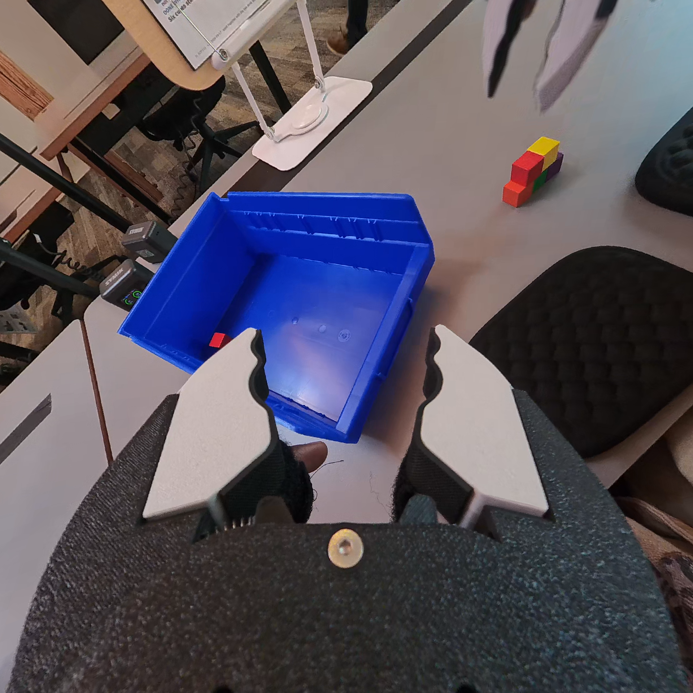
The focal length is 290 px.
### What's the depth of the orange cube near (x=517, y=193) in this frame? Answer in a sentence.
The estimated depth of the orange cube near (x=517, y=193) from the camera is 0.304m.

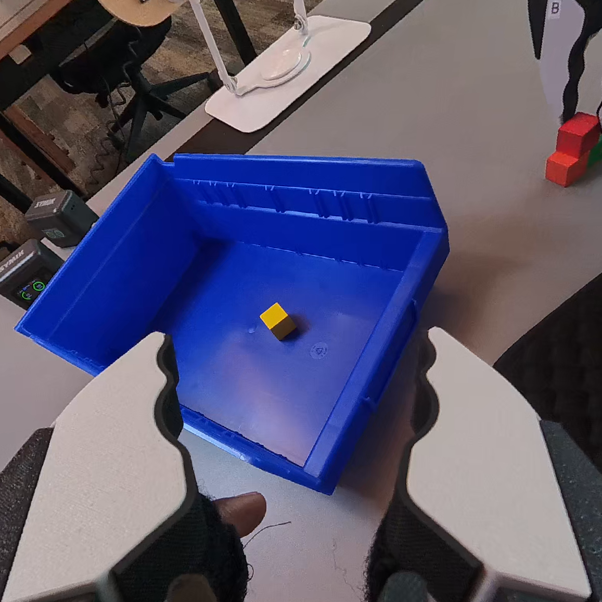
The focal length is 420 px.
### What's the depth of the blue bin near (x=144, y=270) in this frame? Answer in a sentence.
The estimated depth of the blue bin near (x=144, y=270) from the camera is 0.441m.

